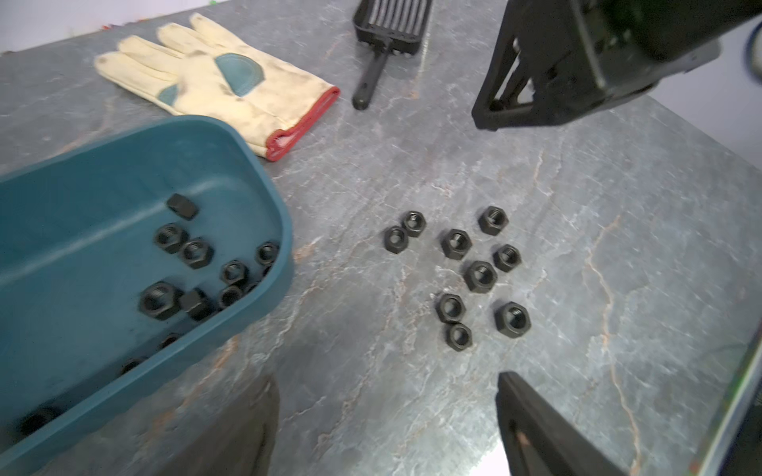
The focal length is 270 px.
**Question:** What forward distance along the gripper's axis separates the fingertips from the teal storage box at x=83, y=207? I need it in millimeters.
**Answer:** about 133 mm

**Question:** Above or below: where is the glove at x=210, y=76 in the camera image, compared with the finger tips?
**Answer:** above

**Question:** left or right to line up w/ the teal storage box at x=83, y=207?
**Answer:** left

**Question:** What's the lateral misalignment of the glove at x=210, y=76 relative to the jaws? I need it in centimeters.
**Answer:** 19.3 cm left

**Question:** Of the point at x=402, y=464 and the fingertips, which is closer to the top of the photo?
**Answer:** the fingertips

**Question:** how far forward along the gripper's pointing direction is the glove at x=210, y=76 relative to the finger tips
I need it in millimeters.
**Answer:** about 278 mm

